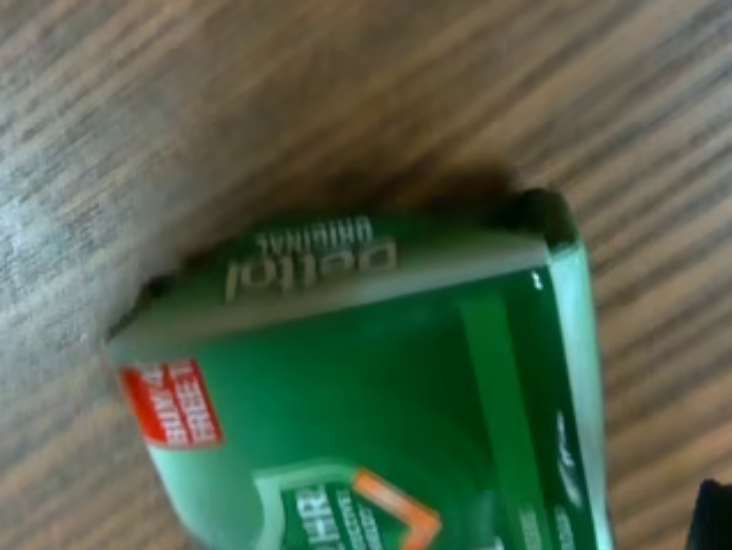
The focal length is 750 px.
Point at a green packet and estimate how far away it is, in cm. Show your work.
Pixel: (355, 367)
Endpoints: (157, 469), (601, 419)
Apparent size = √((601 − 157)² + (469 − 419)²) = 447 px
Physical size ≈ 5.0 cm
Distance from the camera = focal length × physical size / apparent size = 750 × 5.0 / 447 = 8.4 cm
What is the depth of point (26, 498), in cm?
12.6
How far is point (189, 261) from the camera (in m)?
0.107
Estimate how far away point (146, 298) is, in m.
0.110
